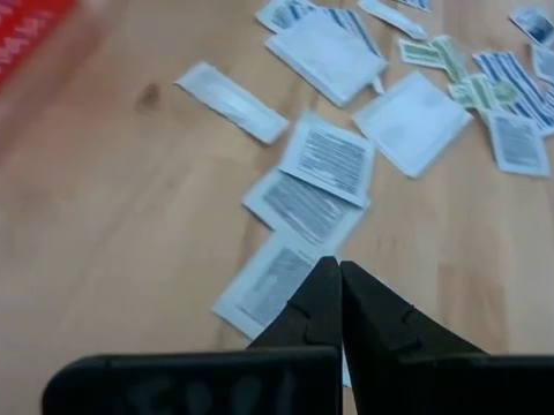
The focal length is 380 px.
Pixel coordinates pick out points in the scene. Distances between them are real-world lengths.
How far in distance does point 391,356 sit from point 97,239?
0.440 ft

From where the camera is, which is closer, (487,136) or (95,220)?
(95,220)

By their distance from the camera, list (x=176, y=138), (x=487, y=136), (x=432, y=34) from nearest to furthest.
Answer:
(x=176, y=138)
(x=487, y=136)
(x=432, y=34)

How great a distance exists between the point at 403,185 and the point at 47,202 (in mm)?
175

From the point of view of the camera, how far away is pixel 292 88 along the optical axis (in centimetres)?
22.6

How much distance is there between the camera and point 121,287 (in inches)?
5.91

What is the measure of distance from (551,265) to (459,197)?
0.229ft

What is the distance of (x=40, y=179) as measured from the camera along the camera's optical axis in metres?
0.163

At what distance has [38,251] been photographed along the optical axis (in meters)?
0.149

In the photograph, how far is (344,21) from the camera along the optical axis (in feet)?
0.881

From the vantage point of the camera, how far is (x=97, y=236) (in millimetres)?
157

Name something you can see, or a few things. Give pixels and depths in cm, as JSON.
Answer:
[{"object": "packet", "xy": [271, 277], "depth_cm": 16.6}]

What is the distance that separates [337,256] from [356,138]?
7.8 cm

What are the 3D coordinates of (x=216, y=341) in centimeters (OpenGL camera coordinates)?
(-2.3, -5.3, -14.9)

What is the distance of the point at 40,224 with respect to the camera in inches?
6.08

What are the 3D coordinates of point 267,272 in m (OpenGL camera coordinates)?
(-0.004, -0.029, -0.167)

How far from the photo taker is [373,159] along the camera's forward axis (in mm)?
215

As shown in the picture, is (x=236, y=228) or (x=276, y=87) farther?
(x=276, y=87)
